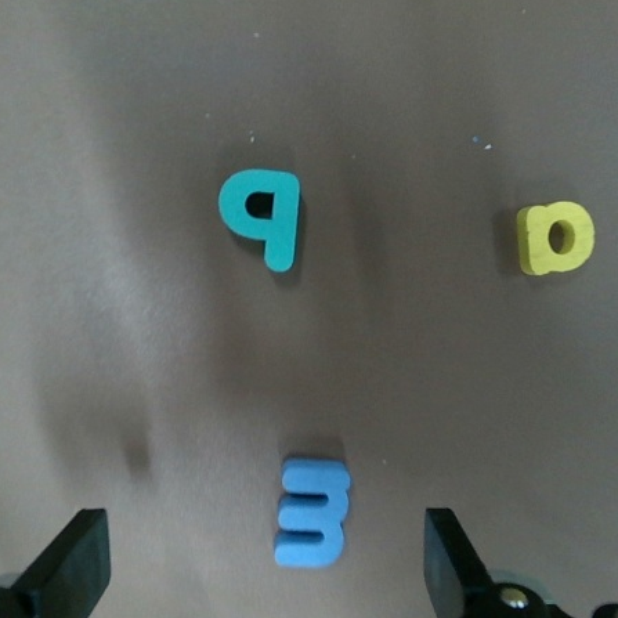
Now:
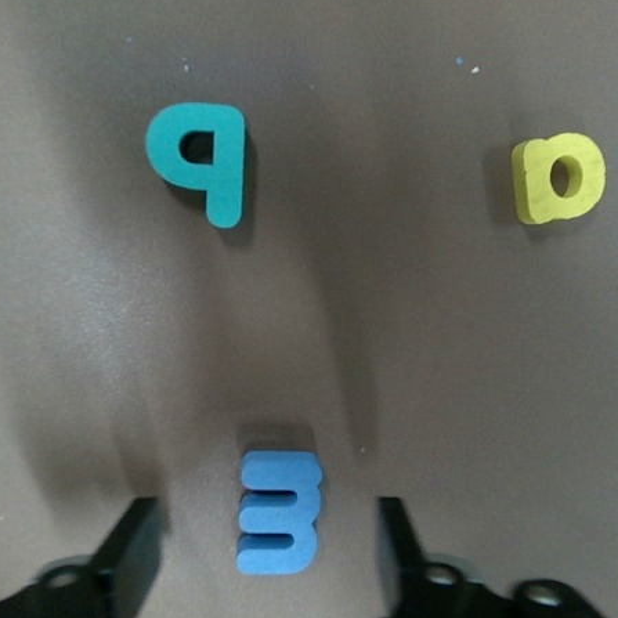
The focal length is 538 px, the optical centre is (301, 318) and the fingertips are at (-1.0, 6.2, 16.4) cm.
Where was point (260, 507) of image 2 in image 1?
[297, 508]
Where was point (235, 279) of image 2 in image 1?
[283, 314]
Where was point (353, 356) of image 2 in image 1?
[379, 380]
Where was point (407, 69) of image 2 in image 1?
[432, 145]
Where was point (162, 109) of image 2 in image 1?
[233, 174]
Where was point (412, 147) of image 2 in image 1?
[434, 208]
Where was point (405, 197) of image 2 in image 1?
[427, 249]
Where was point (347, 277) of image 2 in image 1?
[377, 314]
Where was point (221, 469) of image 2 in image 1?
[264, 473]
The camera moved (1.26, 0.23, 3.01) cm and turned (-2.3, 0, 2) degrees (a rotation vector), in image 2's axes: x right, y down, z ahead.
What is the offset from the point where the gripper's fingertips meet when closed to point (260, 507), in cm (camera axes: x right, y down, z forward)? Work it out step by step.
In image 1: (297, 508)
Lens distortion: small
With the camera's turn undone = (297, 508) rotated by (2.3, 0, -2) degrees = (303, 484)
Parallax in x = 303 - 260 = 43 px
Pixels from centre = 303 - 301 = 2 px
Depth = (focal length · move right - pixels from centre · move ahead) / parallax = (538 · 1.26 - 2 · 3.01) / 43 = (677.88 - 6.02) / 43 = 671.86 / 43 = 15.6 cm
Right of the camera = (x - centre x) · depth / focal length = (260 - 301) · 15.6 / 538 = -1.2 cm
Down from the camera = (y - centre y) · depth / focal length = (507 - 318) · 15.6 / 538 = 5.5 cm
Offset = (right, down, depth) - fingertips = (-1.2, 5.5, 15.6) - (-1.0, 6.2, 16.4) = (-0.2, -0.7, -0.8) cm
Between the fingers? yes
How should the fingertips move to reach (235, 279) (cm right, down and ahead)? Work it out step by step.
In image 1: (283, 314)
Lens distortion: small
With the camera's turn undone = (283, 314) rotated by (2.3, 0, -2) degrees = (282, 293)
Parallax in x = 282 - 235 = 47 px
Pixels from centre = 282 - 301 = -19 px
Depth = (focal length · move right - pixels from centre · move ahead) / parallax = (538 · 1.26 - (-19) · 3.01) / 47 = (677.88 - (-57.19)) / 47 = 735.07 / 47 = 15.6 cm
Right of the camera = (x - centre x) · depth / focal length = (235 - 301) · 15.6 / 538 = -1.9 cm
Down from the camera = (y - centre y) · depth / focal length = (279 - 318) · 15.6 / 538 = -1.1 cm
Offset = (right, down, depth) - fingertips = (-1.9, -1.1, 15.6) - (-1.0, 6.2, 16.4) = (-0.9, -7.3, -0.8) cm
Between the fingers? no
